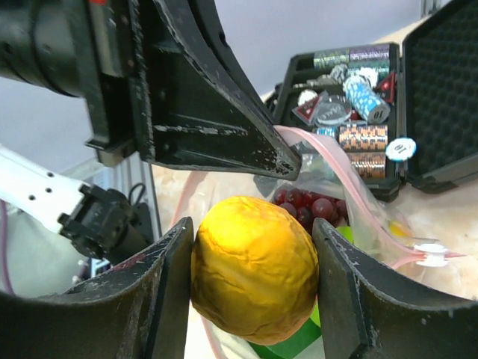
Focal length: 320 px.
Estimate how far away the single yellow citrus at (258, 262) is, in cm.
12.5
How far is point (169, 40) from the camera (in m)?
0.15
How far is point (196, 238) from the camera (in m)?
0.13
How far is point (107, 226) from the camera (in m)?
0.43
